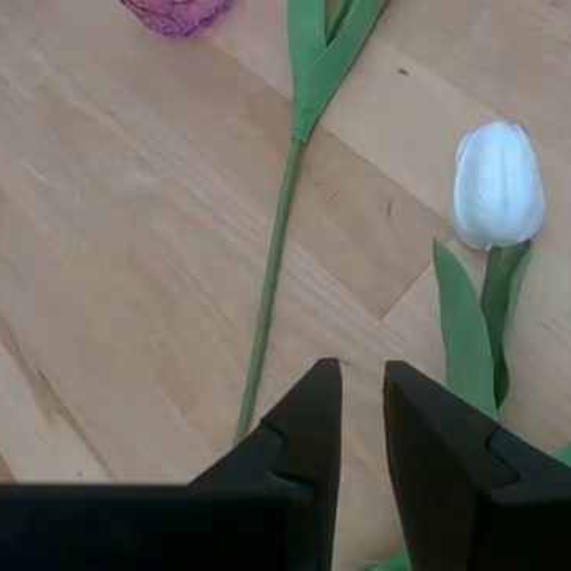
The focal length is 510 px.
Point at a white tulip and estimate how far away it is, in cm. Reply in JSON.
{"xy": [498, 184], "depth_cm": 17.4}
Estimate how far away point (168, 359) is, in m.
0.242
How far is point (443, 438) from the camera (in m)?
0.070
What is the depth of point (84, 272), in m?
0.267
